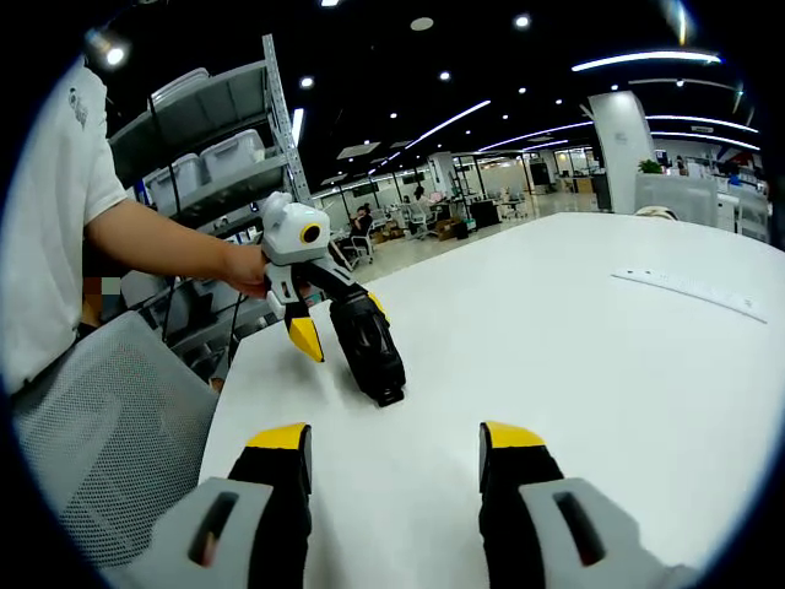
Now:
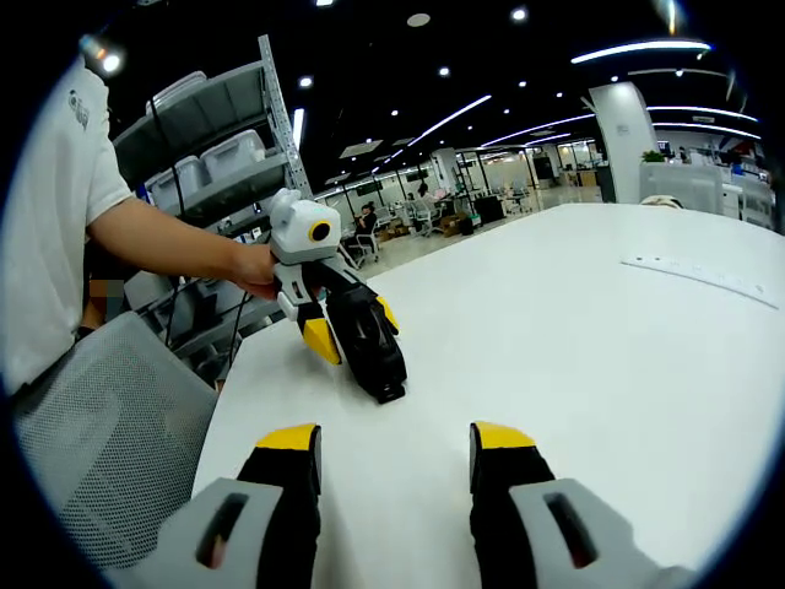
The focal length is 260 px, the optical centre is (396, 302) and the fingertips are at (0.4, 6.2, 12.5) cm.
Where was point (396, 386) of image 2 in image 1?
[395, 390]
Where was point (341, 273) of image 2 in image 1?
[333, 272]
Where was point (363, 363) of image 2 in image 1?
[364, 368]
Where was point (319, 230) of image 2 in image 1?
[310, 232]
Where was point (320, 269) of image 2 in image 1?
[311, 269]
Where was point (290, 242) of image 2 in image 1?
[281, 243]
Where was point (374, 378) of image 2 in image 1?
[374, 382]
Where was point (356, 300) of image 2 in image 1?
[361, 309]
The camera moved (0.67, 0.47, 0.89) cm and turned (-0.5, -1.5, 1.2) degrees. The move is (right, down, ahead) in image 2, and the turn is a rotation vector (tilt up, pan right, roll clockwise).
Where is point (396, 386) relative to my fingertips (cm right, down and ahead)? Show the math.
Match in image 1: (395, 390)
Lens distortion: small
With the camera's turn undone = (395, 390) rotated by (0.5, 1.5, -1.2) degrees = (404, 387)
Disparity in x = 404 - 396 = 8 px, too small to triangulate
Depth by eye ≈ 20.3 cm
Right of the camera ≈ -0.1 cm
Down from the camera ≈ 6.8 cm
Offset = (right, down, depth) - fingertips = (-0.1, 6.8, 20.3) - (0.4, 6.2, 12.5) = (-0.5, 0.6, 7.8) cm
Would the fingertips close on that exact spot? no
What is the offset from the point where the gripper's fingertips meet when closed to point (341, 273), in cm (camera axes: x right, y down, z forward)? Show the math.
Match in image 1: (333, 272)
Lens distortion: small
With the camera's turn undone = (333, 272) rotated by (0.5, 1.5, -1.2) degrees = (339, 271)
Disparity in x = 339 - 341 = -2 px, too small to triangulate
Depth by eye ≈ 30.0 cm
Right of the camera ≈ -6.5 cm
Down from the camera ≈ -3.5 cm
Offset = (right, down, depth) - fingertips = (-6.5, -3.5, 30.0) - (0.4, 6.2, 12.5) = (-6.9, -9.7, 17.5) cm
Would the fingertips close on that exact spot? no
